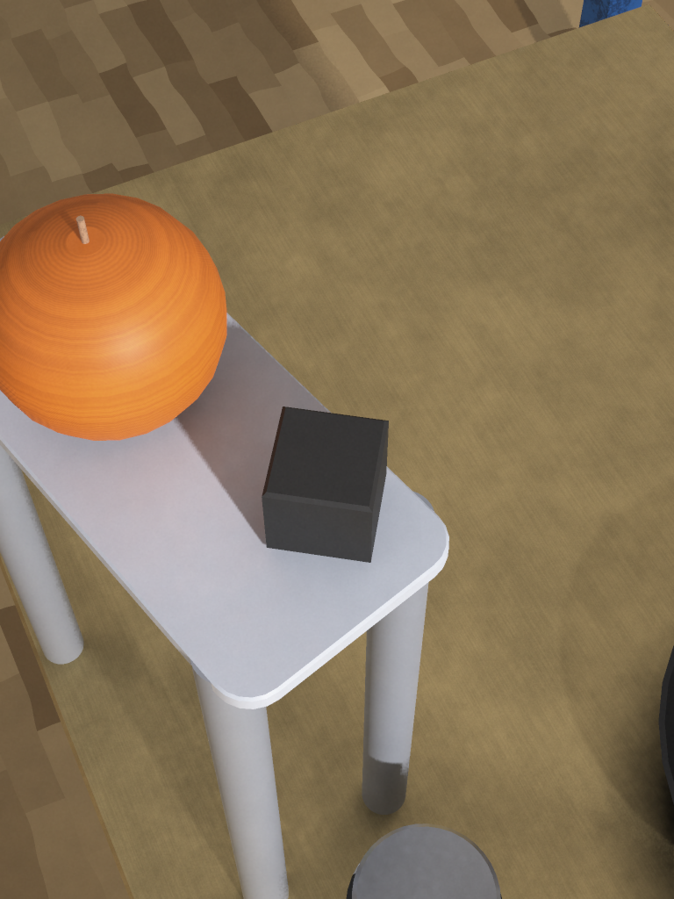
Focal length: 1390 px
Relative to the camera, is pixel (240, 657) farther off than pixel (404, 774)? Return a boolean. False
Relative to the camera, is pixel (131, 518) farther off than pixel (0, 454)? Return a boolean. False
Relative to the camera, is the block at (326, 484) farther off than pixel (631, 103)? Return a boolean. False
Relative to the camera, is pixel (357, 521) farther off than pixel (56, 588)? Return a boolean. False
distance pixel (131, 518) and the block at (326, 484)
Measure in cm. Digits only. 7.6
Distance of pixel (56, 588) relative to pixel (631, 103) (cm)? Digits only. 54.8
